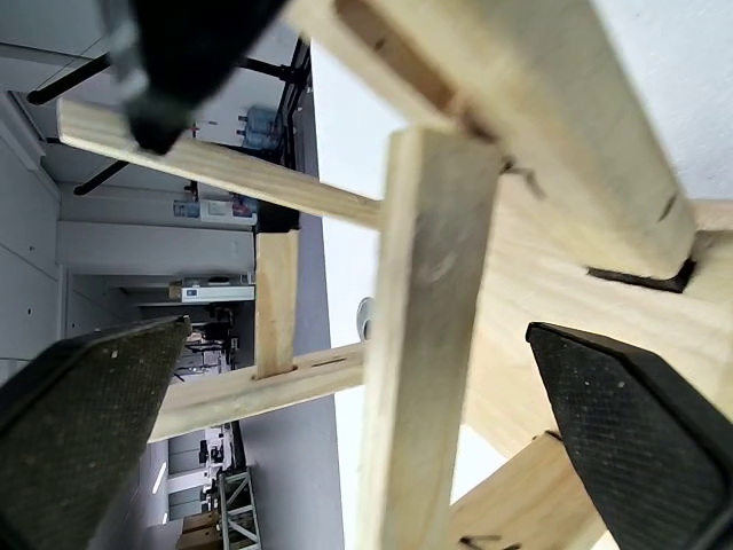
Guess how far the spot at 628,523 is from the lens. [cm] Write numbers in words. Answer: Six centimetres
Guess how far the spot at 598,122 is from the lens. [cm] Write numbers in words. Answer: Seven centimetres
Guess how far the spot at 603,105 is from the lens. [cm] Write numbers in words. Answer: Seven centimetres
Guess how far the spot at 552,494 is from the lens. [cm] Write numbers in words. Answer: Fifteen centimetres
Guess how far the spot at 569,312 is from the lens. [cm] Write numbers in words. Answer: Seventeen centimetres
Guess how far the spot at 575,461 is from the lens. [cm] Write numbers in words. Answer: Eight centimetres
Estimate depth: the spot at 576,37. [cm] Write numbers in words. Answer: Six centimetres
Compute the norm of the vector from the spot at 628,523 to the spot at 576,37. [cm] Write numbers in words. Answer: Nine centimetres
